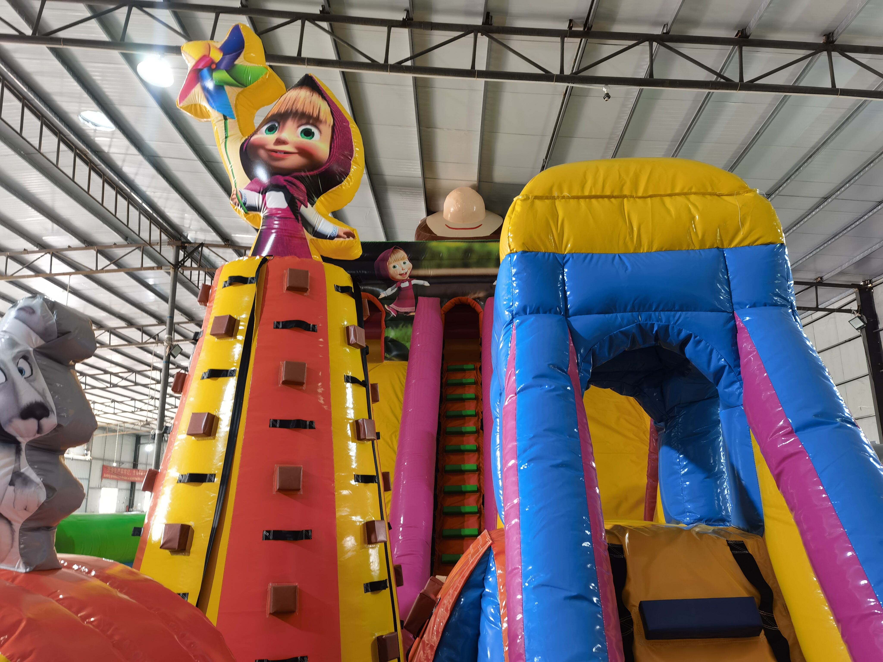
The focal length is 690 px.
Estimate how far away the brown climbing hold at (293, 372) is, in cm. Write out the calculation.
Edges: (280, 373), (306, 373)
Actual size: about 15.5 cm
Apparent size = 306 - 280 = 26 px
Depth = focal length * actual size / apparent size = 690 * 15.5 / 26 = 411.3 cm
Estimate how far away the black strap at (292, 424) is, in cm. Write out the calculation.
Edges: (269, 424), (315, 424)
Actual size: about 27.5 cm
Apparent size = 315 - 269 = 46 px
Depth = focal length * actual size / apparent size = 690 * 27.5 / 46 = 412.5 cm
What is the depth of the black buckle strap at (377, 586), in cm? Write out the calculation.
Edges: (363, 588), (388, 584)
Actual size: about 15.3 cm
Apparent size = sqrt((388 - 363)^2 + (588 - 584)^2) = 25 px
Depth = focal length * actual size / apparent size = 690 * 15.3 / 25 = 422.3 cm
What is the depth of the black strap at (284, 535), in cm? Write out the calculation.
Edges: (262, 535), (312, 535)
Actual size: about 28.0 cm
Apparent size = 312 - 262 = 50 px
Depth = focal length * actual size / apparent size = 690 * 28.0 / 50 = 386.4 cm
